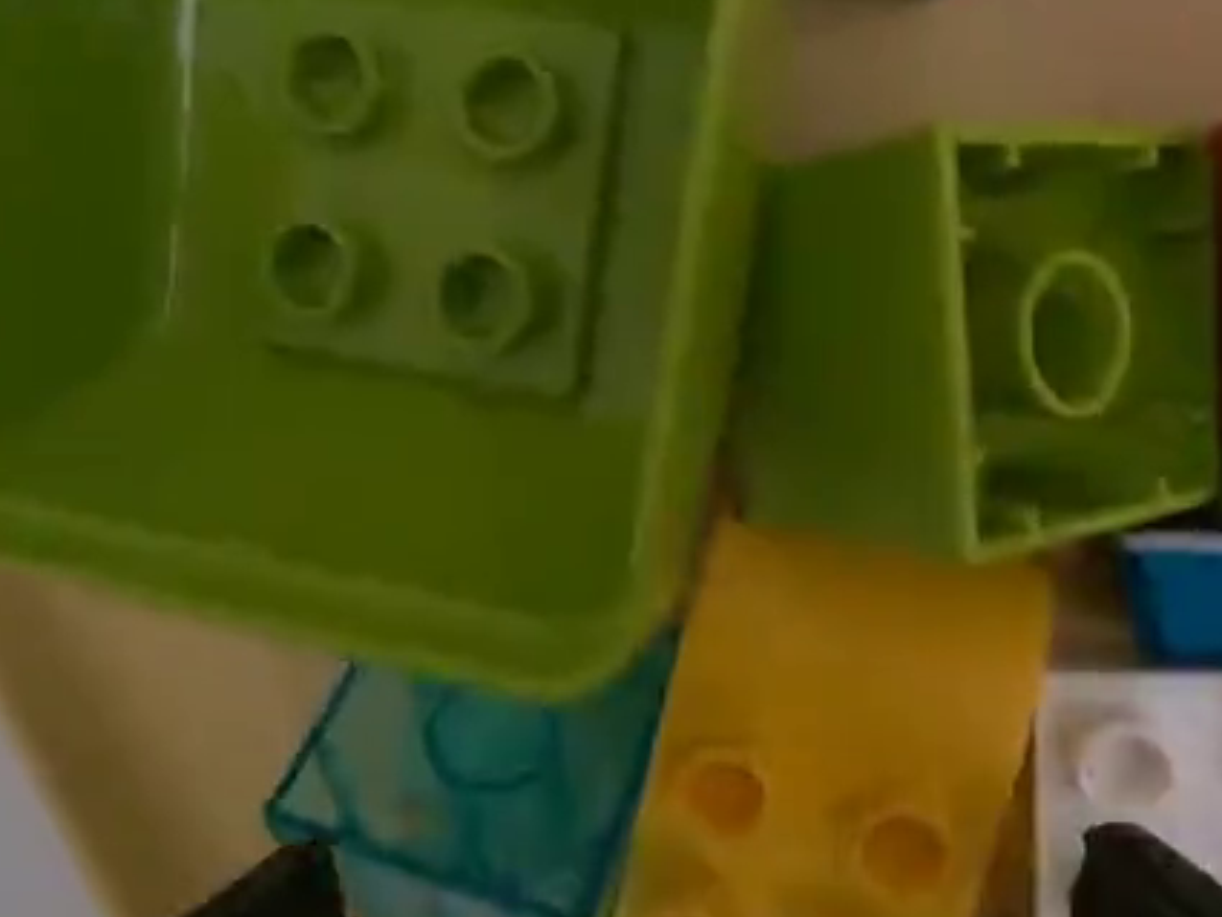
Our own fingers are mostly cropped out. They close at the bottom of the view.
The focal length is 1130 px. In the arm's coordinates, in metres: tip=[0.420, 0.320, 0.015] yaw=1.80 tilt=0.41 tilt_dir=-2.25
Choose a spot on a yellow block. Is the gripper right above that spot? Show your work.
Yellow block: at (852, 797)
Going straight down, the gripper lands at: (750, 828)
Gap right in the picture ≈ 0.010 m
Gap up in the picture ≈ 0.003 m
Picture right, in the arm's axes = (cos(yaw), sin(yaw)) = (cos(1.80), sin(1.80)) = (-0.227, 0.974)
Picture up, in the arm's axes = (-sin(yaw), cos(yaw)) = (-0.974, -0.227)
Move = gap right · picture right + gap up · picture up = 0.010 · (-0.227, 0.974) + 0.003 · (-0.974, -0.227) = (-0.005, 0.009) m
Target = tip + move = (0.420, 0.320) + (-0.005, 0.009) = (0.415, 0.329) m
Length of the move = √((-0.005)² + 0.009²) = 0.010 m
Lined up (within 0.02 m)? 0.010 < 0.02, so yes
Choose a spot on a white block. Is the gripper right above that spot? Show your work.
White block: at (1217, 835)
Going straight down, the gripper lands at: (750, 828)
Gap right in the picture ≈ 0.044 m
Gap up in the picture ≈ -0.002 m
Picture right, in the arm's axes = (cos(yaw), sin(yaw)) = (cos(1.80), sin(1.80)) = (-0.227, 0.974)
Picture up, in the arm's axes = (-sin(yaw), cos(yaw)) = (-0.974, -0.227)
Move = gap right · picture right + gap up · picture up = 0.044 · (-0.227, 0.974) + (-0.002) · (-0.974, -0.227) = (-0.008, 0.043) m
Target = tip + move = (0.420, 0.320) + (-0.008, 0.043) = (0.412, 0.363) m
Length of the move = √((-0.008)² + 0.043²) = 0.044 m
Lined up (within 0.02 m)? 0.044 ≥ 0.02, so no
